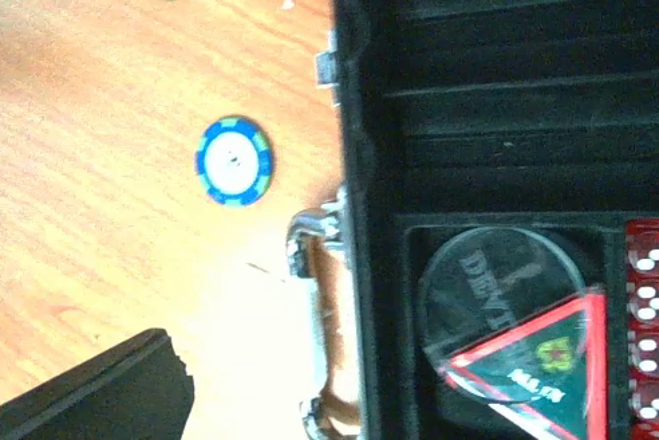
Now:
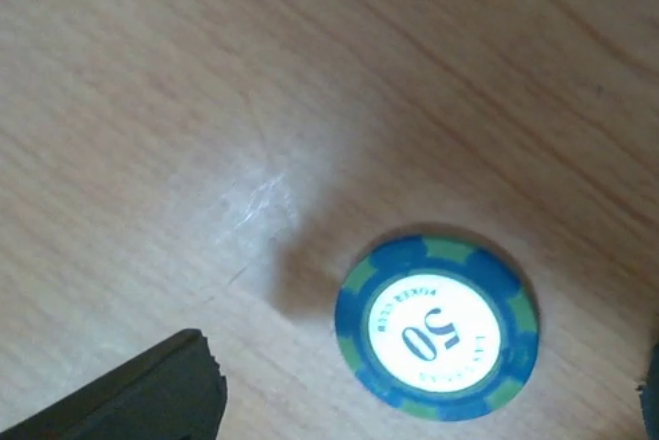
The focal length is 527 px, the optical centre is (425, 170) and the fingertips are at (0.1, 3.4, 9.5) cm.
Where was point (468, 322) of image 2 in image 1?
[241, 152]
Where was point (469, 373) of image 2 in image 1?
[247, 178]
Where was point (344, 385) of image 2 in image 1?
[205, 202]
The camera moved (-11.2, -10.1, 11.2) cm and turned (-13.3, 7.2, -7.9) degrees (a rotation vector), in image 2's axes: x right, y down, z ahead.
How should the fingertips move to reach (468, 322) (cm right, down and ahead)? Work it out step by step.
Same point in image 1: (241, 152)
Lens distortion: small
Without the rotation = (241, 152) rotated by (13.3, -7.2, 7.9) degrees = (167, -11)
Parallax in y = -11 - 322 = -333 px
Pixels from centre = -11 - 170 = -181 px
Depth = (focal length * move down - pixels from centre * move ahead) / parallax = (527 * (-10.1) - (-181) * 11.2) / (-333) = (-5322.7 - (-2027.2)) / (-333) = -3295.5 / (-333) = 9.9 cm
Right of the camera = (x - centre x) * depth / focal length = (468 - 425) * 9.9 / 527 = 0.8 cm
Down from the camera = (y - centre y) * depth / focal length = (322 - 170) * 9.9 / 527 = 2.9 cm
From the fingertips = (right, down, depth) - fingertips = (0.8, 2.9, 9.9) - (0.1, 3.4, 9.5) = (0.7, -0.5, 0.4) cm
Between the fingers? maybe
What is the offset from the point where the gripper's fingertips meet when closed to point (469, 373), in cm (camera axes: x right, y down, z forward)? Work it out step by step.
Same point in image 1: (247, 178)
Lens distortion: small
Without the rotation = (247, 178) rotated by (13.3, -7.2, 7.9) degrees = (172, 19)
Parallax in y = 19 - 373 = -354 px
Pixels from centre = 19 - 170 = -151 px
Depth = (focal length * move down - pixels from centre * move ahead) / parallax = (527 * (-10.1) - (-151) * 11.2) / (-354) = (-5322.7 - (-1691.2)) / (-354) = -3631.5 / (-354) = 10.3 cm
Right of the camera = (x - centre x) * depth / focal length = (469 - 425) * 10.3 / 527 = 0.9 cm
Down from the camera = (y - centre y) * depth / focal length = (373 - 170) * 10.3 / 527 = 4.0 cm
From the fingertips = (right, down, depth) - fingertips = (0.9, 4.0, 10.3) - (0.1, 3.4, 9.5) = (0.8, 0.6, 0.8) cm
Between the fingers? yes
